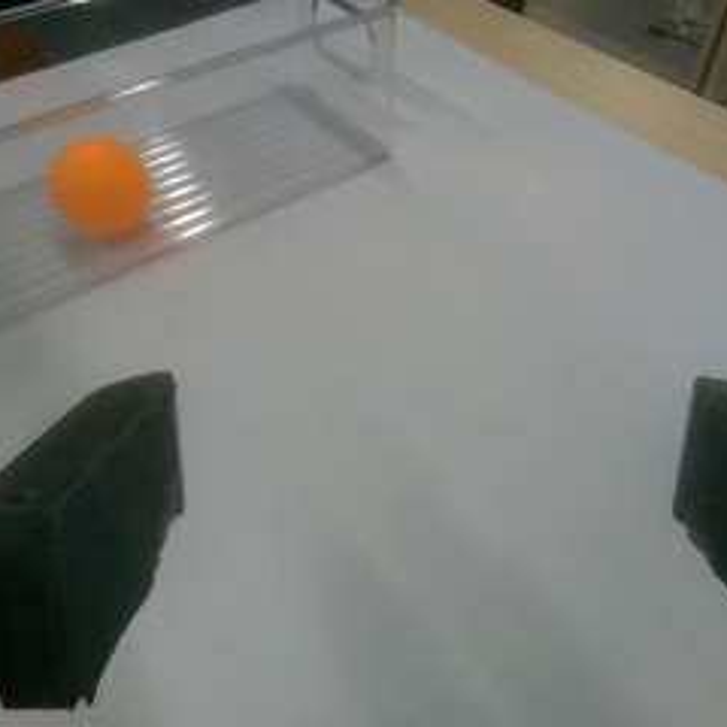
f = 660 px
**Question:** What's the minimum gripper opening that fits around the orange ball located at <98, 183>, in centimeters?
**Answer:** Close to 3.6 centimeters.

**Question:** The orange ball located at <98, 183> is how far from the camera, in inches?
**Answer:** Roughly 9.7 inches.

